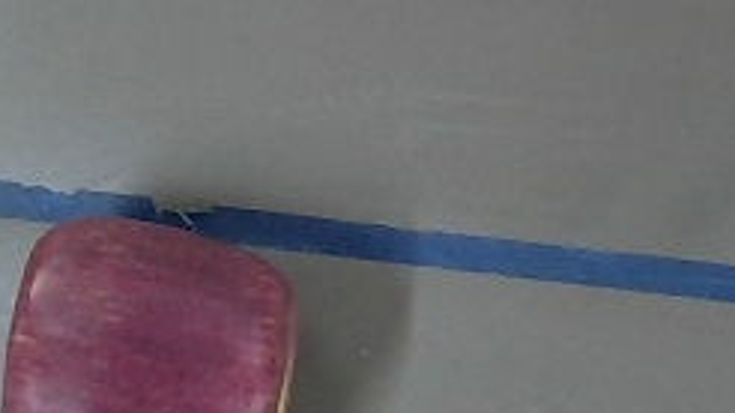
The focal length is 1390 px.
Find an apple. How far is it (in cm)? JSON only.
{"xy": [150, 375], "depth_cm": 31.3}
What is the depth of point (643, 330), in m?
0.373
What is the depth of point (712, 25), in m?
0.364
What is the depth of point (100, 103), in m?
0.371
